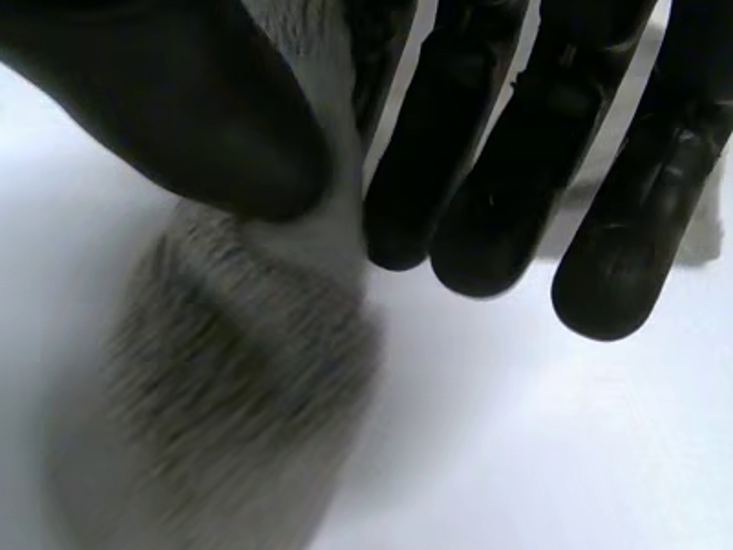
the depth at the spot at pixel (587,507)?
Approx. 0.220 m
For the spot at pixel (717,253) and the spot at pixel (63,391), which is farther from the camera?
The spot at pixel (717,253)
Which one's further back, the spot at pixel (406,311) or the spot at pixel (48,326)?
The spot at pixel (406,311)
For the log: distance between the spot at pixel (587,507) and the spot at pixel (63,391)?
Approx. 0.160 m
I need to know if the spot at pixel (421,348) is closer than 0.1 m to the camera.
No
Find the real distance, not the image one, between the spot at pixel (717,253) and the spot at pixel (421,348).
Approx. 0.261 m
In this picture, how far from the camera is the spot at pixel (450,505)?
Approx. 0.183 m
